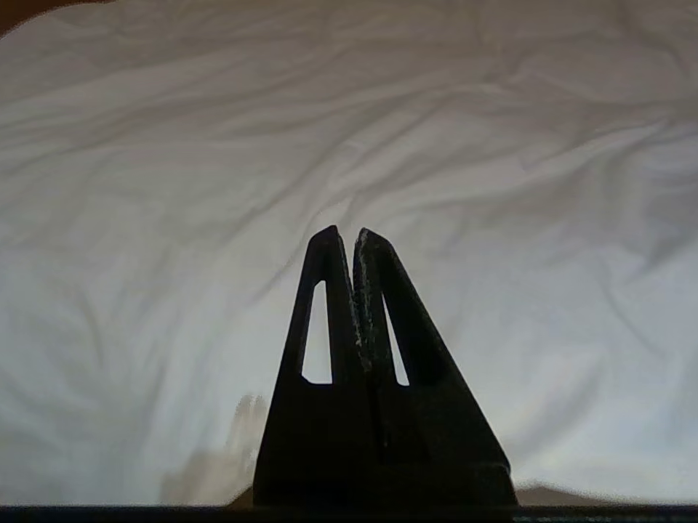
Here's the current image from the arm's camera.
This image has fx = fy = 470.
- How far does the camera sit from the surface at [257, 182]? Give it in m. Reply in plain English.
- 0.471 m from the camera.
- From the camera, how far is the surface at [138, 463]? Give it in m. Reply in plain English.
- It's about 0.426 m away.
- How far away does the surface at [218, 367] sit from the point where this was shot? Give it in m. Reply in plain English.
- Roughly 0.391 m.
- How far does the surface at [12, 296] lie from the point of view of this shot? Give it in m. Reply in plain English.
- 0.419 m or so.
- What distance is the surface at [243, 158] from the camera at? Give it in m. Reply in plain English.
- I'd say 0.489 m.
